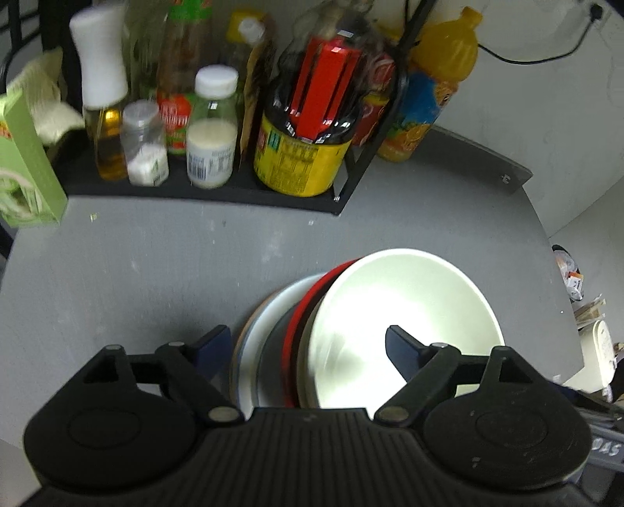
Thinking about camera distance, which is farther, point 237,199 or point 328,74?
point 237,199

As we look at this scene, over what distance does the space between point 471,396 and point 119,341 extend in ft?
0.876

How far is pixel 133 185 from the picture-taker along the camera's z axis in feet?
0.881

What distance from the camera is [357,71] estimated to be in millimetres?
211

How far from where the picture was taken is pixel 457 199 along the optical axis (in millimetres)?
459

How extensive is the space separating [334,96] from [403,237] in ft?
0.684

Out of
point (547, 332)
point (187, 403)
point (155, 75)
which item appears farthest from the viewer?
point (547, 332)

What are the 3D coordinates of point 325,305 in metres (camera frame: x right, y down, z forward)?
(0.008, 0.023, 0.144)

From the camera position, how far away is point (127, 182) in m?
0.269

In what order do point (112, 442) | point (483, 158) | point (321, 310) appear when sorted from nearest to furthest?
point (112, 442) < point (321, 310) < point (483, 158)

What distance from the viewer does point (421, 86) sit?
32.0cm

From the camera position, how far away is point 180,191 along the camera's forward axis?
0.956 feet

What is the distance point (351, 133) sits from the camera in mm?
267

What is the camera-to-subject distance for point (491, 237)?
44.3cm

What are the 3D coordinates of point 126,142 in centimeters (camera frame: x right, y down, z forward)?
(-17.9, -11.5, 22.8)

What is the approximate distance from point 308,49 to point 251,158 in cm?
17.1

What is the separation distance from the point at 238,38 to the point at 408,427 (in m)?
0.293

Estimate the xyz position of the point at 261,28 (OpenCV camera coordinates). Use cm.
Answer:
(-4.1, -19.9, 19.0)

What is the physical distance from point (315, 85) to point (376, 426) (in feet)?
0.754

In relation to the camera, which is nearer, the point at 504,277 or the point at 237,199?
the point at 237,199

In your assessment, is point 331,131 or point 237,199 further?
point 237,199

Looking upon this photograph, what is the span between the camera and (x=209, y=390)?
69 millimetres

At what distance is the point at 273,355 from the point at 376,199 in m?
0.264
